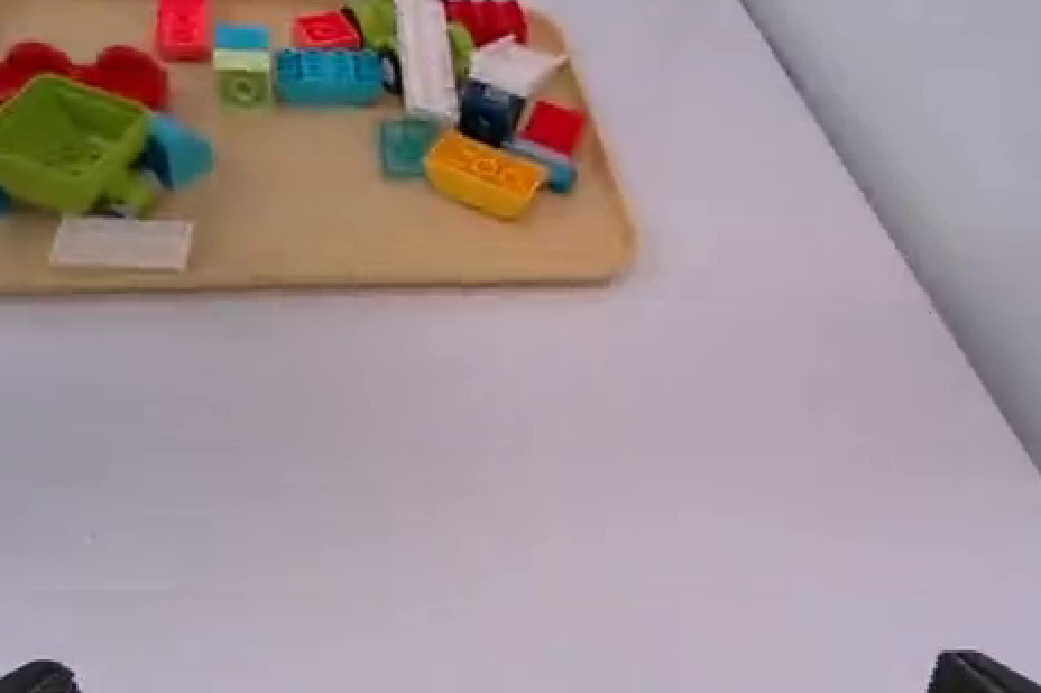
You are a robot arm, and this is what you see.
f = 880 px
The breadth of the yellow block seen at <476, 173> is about 3.8 centimetres.
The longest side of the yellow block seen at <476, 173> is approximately 6.5 centimetres.
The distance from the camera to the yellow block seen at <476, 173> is 50.7 centimetres.
